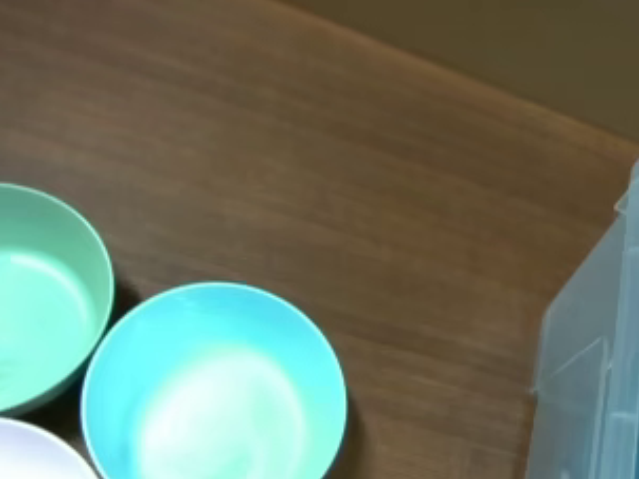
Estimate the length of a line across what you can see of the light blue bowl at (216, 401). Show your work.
True span ≈ 12.1 cm
Opposite edges: (83, 407), (346, 407)
Span in pixels = 346 - 83 = 263 px
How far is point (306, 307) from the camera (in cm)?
40.4
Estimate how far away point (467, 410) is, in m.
0.398
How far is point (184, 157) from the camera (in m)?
0.431
